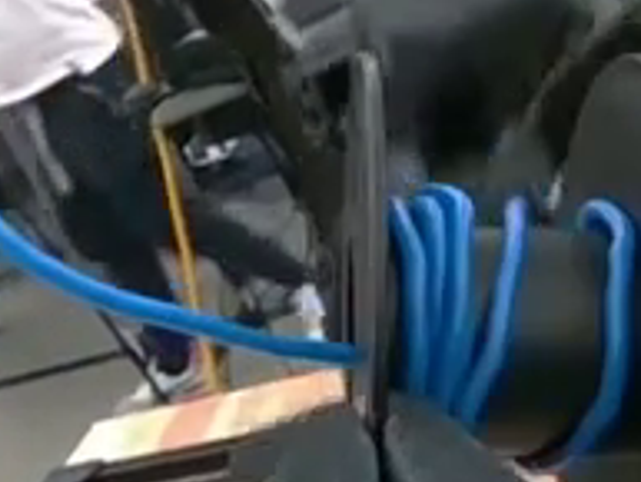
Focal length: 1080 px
<question>Looking at this photo, would you say the spot at pixel (34, 450) is nearer to the camera than the spot at pixel (274, 397)?</question>
<answer>no</answer>
<question>Depth estimate for the spot at pixel (576, 54), please. (in millimetres) Reply in plain English.</question>
<answer>The spot at pixel (576, 54) has a depth from the camera of 342 millimeters.</answer>
<question>Depth of the spot at pixel (327, 181) from the viewer (millimetres)? Reply in plain English.</question>
<answer>The spot at pixel (327, 181) is at a depth of 676 millimeters.</answer>
<question>Is the camera more than 5300 millimeters away from the spot at pixel (21, 460)?</question>
<answer>no</answer>
<question>Work out which of the spot at pixel (629, 410) and the spot at pixel (194, 78) is closer to the camera. Reply in plain English.</question>
<answer>Between the spot at pixel (629, 410) and the spot at pixel (194, 78), the lens is nearest to the spot at pixel (629, 410).</answer>
